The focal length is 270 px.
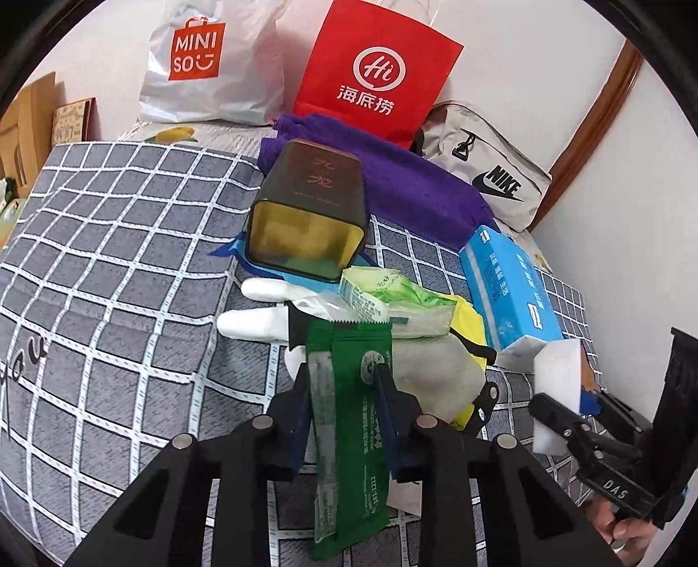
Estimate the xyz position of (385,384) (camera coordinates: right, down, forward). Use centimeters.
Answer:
(1.6, 3.1, 9.9)

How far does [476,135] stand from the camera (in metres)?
0.395

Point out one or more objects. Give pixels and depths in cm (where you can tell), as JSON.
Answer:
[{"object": "green sachet", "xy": [349, 436], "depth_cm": 10.6}, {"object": "green wipes pack", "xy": [393, 301], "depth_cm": 14.6}, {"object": "white Miniso bag", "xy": [205, 61]}, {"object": "dark tin", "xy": [306, 210], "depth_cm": 16.1}]

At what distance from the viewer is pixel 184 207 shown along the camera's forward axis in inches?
7.87

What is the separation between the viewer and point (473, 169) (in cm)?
42.4

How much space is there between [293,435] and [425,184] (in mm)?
446

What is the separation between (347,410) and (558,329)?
0.243 metres

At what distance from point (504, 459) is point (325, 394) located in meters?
0.072

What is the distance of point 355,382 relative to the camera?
0.110 metres

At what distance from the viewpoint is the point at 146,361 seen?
0.122 metres

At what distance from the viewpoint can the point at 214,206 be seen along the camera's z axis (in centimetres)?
21.0

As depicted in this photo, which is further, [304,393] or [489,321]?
[489,321]

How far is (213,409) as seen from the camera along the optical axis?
12.0 cm

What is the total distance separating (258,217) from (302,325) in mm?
83

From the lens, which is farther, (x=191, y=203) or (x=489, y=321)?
(x=489, y=321)

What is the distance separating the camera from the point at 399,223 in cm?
29.8

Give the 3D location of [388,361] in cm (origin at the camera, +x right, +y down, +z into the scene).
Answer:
(2.0, 2.6, 11.8)

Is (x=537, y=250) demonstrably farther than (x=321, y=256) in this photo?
Yes
